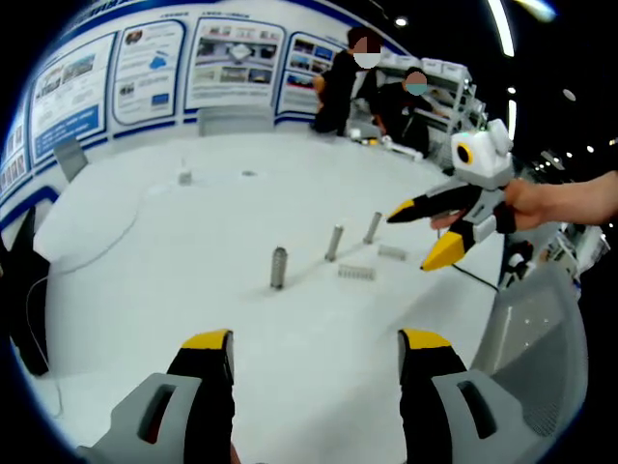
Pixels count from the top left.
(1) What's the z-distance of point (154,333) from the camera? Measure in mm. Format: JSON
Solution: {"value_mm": 149}
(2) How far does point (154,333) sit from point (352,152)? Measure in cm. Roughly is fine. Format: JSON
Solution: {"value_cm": 102}
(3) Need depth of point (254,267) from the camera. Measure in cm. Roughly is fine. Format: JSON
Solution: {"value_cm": 26}
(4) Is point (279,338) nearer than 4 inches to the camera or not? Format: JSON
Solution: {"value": false}
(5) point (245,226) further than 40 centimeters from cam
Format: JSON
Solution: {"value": false}
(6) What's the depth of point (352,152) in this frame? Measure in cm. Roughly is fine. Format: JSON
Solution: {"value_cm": 94}
